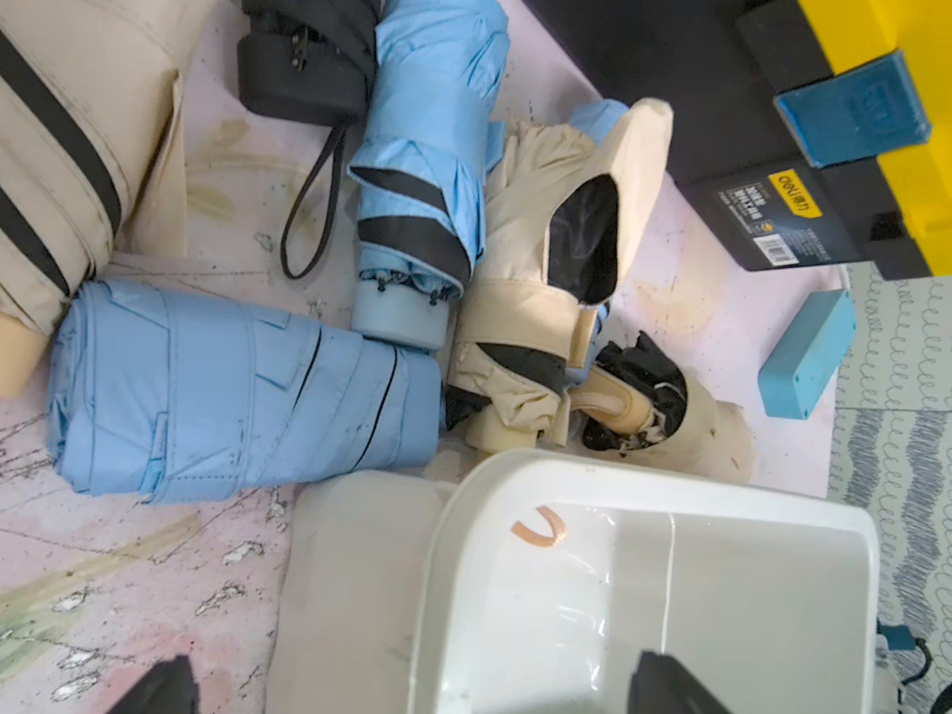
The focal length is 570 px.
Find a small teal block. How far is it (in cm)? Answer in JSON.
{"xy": [814, 345], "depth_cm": 53.4}
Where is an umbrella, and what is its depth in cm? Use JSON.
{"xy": [428, 152], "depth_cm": 24.9}
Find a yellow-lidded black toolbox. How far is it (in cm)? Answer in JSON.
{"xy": [825, 16], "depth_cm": 27.5}
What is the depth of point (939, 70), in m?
0.290
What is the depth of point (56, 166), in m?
0.172
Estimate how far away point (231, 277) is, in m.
0.248
